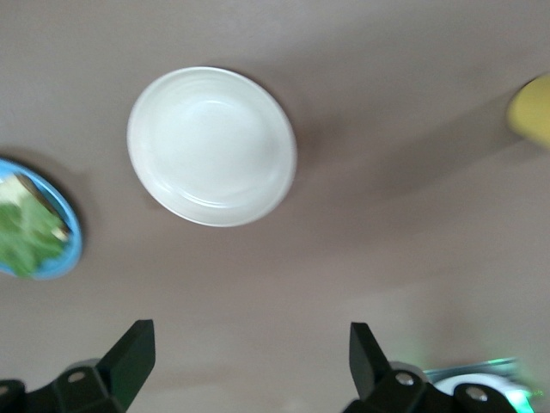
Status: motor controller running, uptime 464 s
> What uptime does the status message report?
464 s
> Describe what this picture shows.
A robot's black gripper fingers are over a greyish-brown surface with a round white plate, a blue dish holding something green and leafy, and a partly visible yellow object.
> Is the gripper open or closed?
Open
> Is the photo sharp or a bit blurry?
A bit blurry
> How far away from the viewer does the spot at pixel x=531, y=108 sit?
13.3 inches
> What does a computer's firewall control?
Incoming and outgoing network traffic
